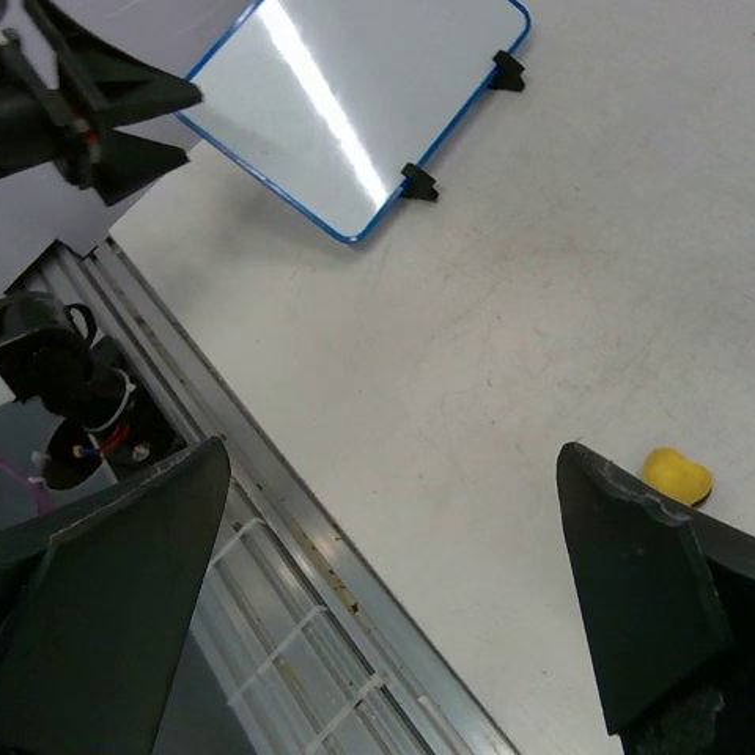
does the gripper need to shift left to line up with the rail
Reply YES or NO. YES
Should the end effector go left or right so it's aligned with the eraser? right
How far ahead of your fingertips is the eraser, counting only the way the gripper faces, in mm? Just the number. 110
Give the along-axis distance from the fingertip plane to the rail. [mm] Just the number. 116
